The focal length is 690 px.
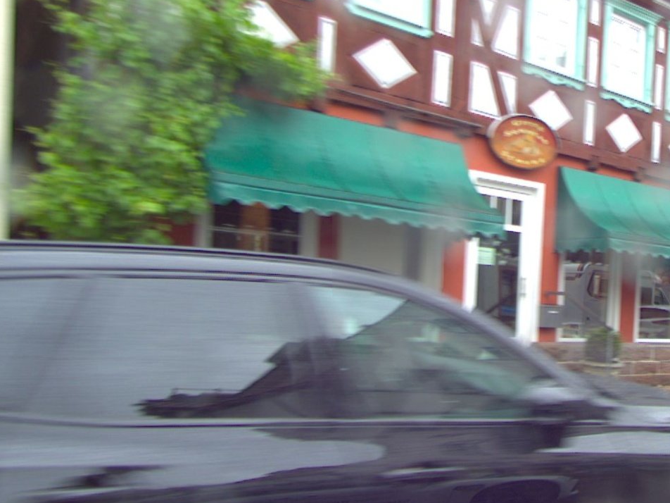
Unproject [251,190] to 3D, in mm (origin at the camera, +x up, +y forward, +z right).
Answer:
(497, 6382, -693)

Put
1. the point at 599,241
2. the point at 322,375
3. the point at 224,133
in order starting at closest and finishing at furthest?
the point at 322,375
the point at 224,133
the point at 599,241

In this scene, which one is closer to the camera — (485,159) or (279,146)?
(279,146)

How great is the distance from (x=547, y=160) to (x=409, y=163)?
2509mm

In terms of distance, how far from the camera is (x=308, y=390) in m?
2.21

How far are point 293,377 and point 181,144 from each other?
4.61 m

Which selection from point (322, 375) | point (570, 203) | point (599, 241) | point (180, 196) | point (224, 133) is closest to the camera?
point (322, 375)

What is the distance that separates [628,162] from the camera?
989 cm

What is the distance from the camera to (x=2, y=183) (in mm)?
6442

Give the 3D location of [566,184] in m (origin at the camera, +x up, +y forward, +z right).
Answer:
(0.88, 9.08, 3.10)

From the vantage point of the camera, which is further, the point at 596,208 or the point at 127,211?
the point at 596,208

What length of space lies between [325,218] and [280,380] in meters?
5.67

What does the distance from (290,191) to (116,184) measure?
4.67 feet

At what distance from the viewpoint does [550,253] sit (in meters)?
9.29

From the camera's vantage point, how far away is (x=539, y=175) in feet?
30.1

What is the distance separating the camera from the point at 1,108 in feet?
23.8

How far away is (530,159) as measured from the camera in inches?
356

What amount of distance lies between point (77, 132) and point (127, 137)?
514mm

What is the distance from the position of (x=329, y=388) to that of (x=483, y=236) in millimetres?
6144

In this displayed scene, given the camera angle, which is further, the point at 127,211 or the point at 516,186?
the point at 516,186

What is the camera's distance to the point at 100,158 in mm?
6658

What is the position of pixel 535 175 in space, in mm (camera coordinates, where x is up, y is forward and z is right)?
(1000, 9165, 2691)

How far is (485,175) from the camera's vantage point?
882cm
